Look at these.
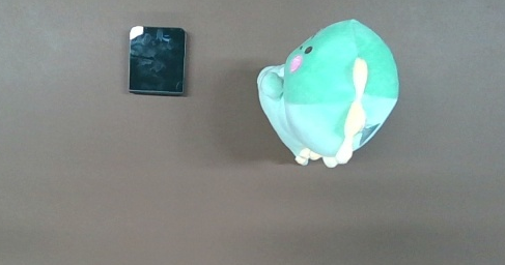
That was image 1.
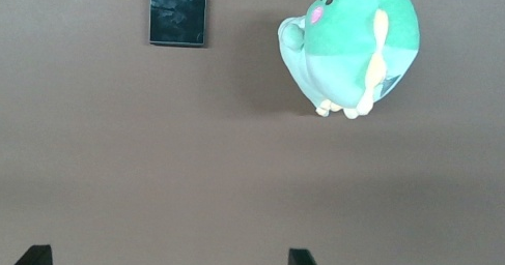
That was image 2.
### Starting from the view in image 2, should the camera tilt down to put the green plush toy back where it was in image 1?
no

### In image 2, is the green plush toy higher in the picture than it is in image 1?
yes

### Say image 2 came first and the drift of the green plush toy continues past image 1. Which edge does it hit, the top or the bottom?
the bottom

